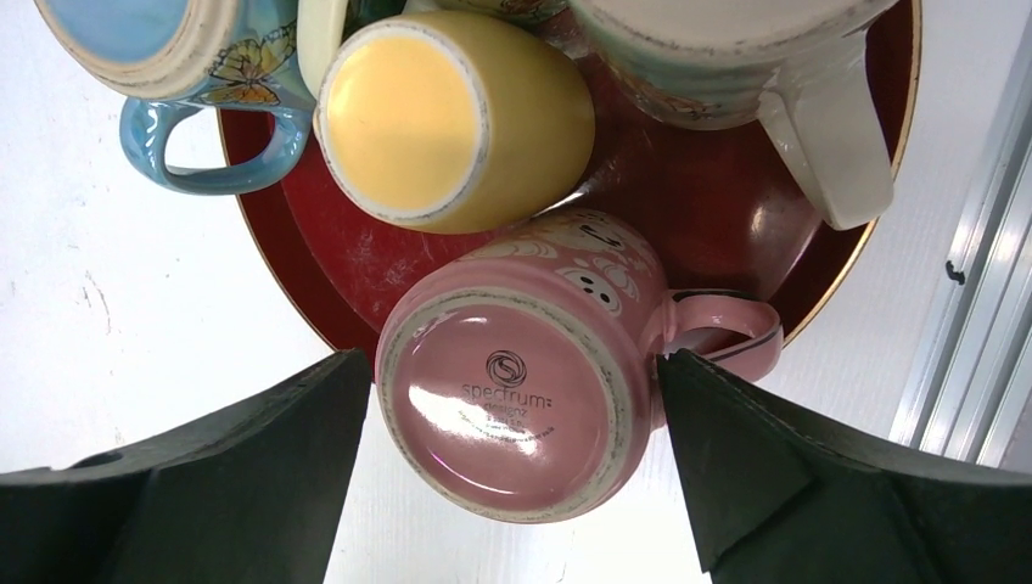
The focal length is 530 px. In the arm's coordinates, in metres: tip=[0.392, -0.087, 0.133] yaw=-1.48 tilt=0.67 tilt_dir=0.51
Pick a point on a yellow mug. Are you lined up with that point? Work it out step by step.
Yellow mug: pixel (456, 112)
Going straight down, the gripper lands at: (512, 359)
Gap right in the image: about -0.019 m
Gap up in the image: about 0.067 m
Image right, in the arm's axes = (cos(yaw), sin(yaw)) = (cos(-1.48), sin(-1.48)) = (0.091, -0.996)
Image up, in the arm's axes = (-sin(yaw), cos(yaw)) = (0.996, 0.091)
Move = gap right * image right + gap up * image up = -0.019 * (0.091, -0.996) + 0.067 * (0.996, 0.091) = (0.065, 0.025) m
New position = tip + move = (0.392, -0.087) + (0.065, 0.025) = (0.457, -0.062) m
Distance to move = sqrt(0.065^2 + 0.025^2) = 0.070 m
Lined up (within 0.02 m)? 0.070 >= 0.02, so no
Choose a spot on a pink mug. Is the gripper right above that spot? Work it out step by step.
Pink mug: pixel (525, 337)
Going straight down, the gripper lands at: (512, 359)
Gap right in the image: about 0.005 m
Gap up in the image: about 0.009 m
Image right, in the arm's axes = (cos(yaw), sin(yaw)) = (cos(-1.48), sin(-1.48)) = (0.091, -0.996)
Image up, in the arm's axes = (-sin(yaw), cos(yaw)) = (0.996, 0.091)
Move = gap right * image right + gap up * image up = 0.005 * (0.091, -0.996) + 0.009 * (0.996, 0.091) = (0.009, -0.004) m
New position = tip + move = (0.392, -0.087) + (0.009, -0.004) = (0.401, -0.091) m
Distance to move = sqrt(0.009^2 + (-0.004)^2) = 0.010 m
Lined up (within 0.02 m)? 0.010 < 0.02, so yes
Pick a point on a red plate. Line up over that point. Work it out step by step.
Red plate: pixel (700, 187)
Going straight down, the gripper lands at: (512, 359)
Gap right in the image: about 0.048 m
Gap up in the image: about 0.040 m
Image right, in the arm's axes = (cos(yaw), sin(yaw)) = (cos(-1.48), sin(-1.48)) = (0.091, -0.996)
Image up, in the arm's axes = (-sin(yaw), cos(yaw)) = (0.996, 0.091)
Move = gap right * image right + gap up * image up = 0.048 * (0.091, -0.996) + 0.040 * (0.996, 0.091) = (0.044, -0.044) m
New position = tip + move = (0.392, -0.087) + (0.044, -0.044) = (0.436, -0.131) m
Distance to move = sqrt(0.044^2 + (-0.044)^2) = 0.062 m
Lined up already (within 0.02 m)? 0.062 >= 0.02, so no
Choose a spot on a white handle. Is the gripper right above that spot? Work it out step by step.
White handle: pixel (327, 37)
Going straight down, the gripper lands at: (512, 359)
Gap right in the image: about -0.068 m
Gap up in the image: about 0.092 m
Image right, in the arm's axes = (cos(yaw), sin(yaw)) = (cos(-1.48), sin(-1.48)) = (0.091, -0.996)
Image up, in the arm's axes = (-sin(yaw), cos(yaw)) = (0.996, 0.091)
Move = gap right * image right + gap up * image up = -0.068 * (0.091, -0.996) + 0.092 * (0.996, 0.091) = (0.085, 0.076) m
New position = tip + move = (0.392, -0.087) + (0.085, 0.076) = (0.477, -0.011) m
Distance to move = sqrt(0.085^2 + 0.076^2) = 0.114 m
Lined up (within 0.02 m)? 0.114 >= 0.02, so no
